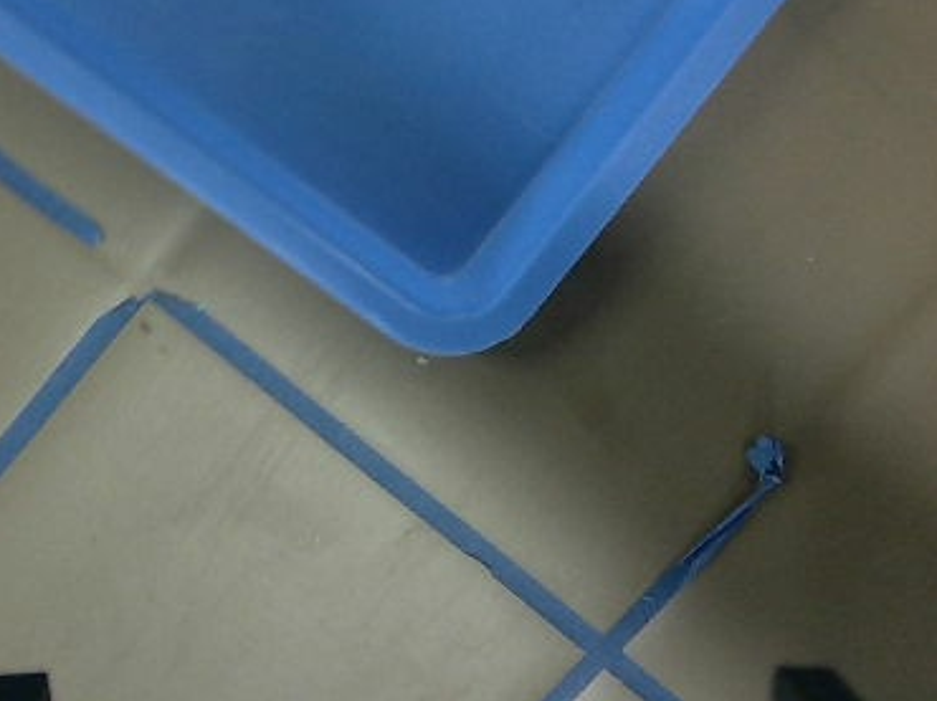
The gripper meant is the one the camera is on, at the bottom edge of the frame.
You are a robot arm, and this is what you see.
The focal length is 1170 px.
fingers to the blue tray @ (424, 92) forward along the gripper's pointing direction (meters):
0.288
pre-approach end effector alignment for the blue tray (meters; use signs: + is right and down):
[0.024, -0.091]
